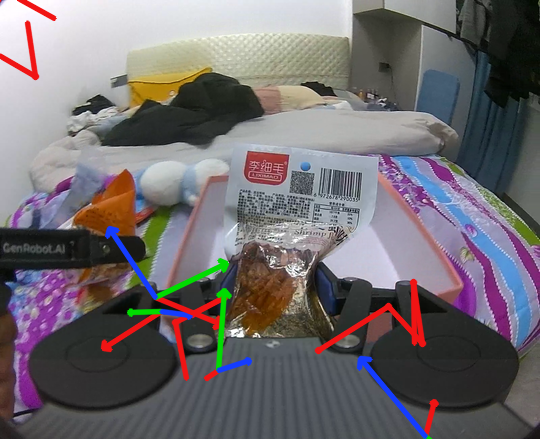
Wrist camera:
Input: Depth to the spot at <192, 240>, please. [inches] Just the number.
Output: 13.4
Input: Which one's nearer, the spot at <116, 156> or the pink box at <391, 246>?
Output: pink box at <391, 246>
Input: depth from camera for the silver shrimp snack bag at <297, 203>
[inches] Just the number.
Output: 6.5
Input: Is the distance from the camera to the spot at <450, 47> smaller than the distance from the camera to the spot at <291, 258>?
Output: no
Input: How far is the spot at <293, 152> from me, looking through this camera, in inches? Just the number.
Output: 6.8
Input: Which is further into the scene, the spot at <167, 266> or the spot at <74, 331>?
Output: spot at <167, 266>
